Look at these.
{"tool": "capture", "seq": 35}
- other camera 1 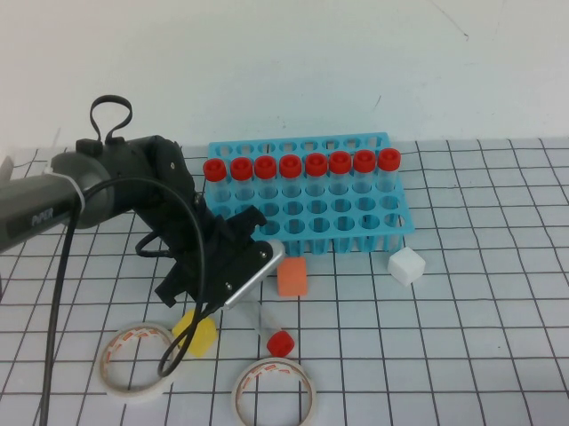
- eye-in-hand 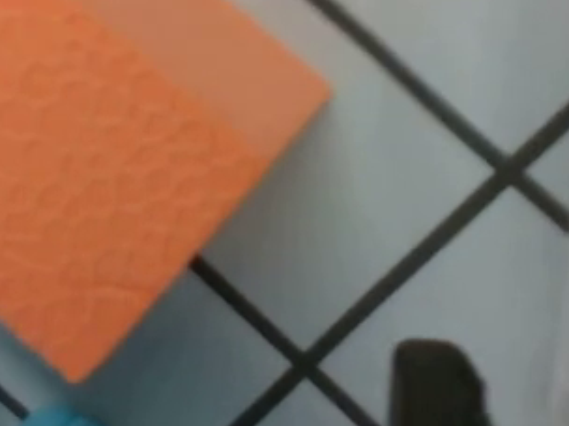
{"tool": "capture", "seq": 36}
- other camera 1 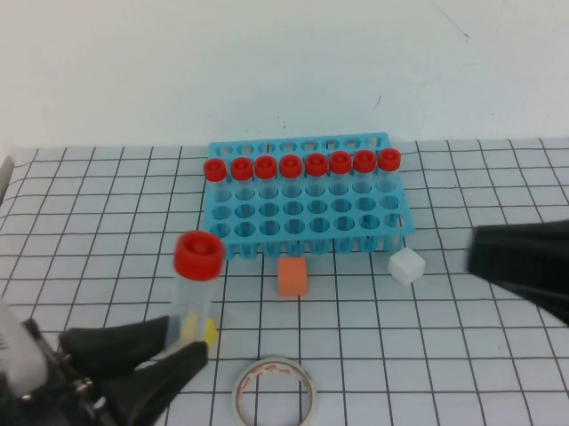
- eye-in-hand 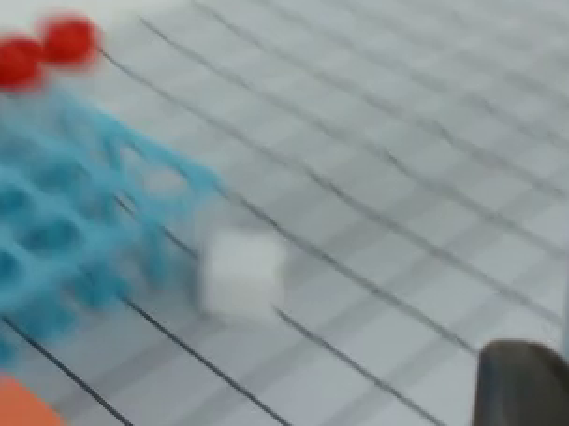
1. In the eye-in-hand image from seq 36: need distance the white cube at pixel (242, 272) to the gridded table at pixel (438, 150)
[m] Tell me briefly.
My estimate is 0.21 m.
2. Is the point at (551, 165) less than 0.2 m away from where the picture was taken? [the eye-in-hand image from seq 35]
yes
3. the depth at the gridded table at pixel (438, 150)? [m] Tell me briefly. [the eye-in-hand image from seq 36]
Estimated at 0.69 m.
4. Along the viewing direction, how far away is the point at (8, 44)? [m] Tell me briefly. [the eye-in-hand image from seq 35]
That's 0.12 m.
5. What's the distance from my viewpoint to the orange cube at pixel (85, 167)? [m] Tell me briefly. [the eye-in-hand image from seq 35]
About 0.12 m.
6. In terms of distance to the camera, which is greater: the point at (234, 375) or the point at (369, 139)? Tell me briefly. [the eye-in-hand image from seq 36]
The point at (369, 139) is farther.
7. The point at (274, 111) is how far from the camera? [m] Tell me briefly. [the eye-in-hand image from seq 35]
Close to 0.13 m.
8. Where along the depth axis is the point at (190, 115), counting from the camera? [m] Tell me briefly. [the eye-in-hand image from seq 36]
About 0.69 m.
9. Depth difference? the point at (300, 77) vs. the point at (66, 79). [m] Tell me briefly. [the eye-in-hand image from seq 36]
The point at (300, 77) sits 0.22 m further back.
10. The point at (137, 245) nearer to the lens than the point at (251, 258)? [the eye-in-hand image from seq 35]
yes
